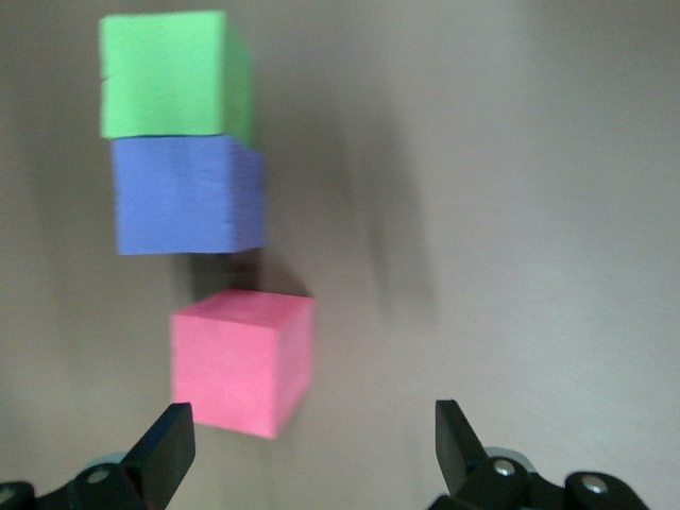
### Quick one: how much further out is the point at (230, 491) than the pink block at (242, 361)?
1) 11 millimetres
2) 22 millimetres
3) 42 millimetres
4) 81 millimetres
4

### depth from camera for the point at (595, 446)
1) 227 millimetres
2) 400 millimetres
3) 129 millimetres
1

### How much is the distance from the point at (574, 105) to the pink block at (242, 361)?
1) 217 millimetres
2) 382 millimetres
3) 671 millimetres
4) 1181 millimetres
1

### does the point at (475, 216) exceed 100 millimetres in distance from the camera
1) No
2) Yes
2

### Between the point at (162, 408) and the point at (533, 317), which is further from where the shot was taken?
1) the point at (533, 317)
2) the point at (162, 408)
2

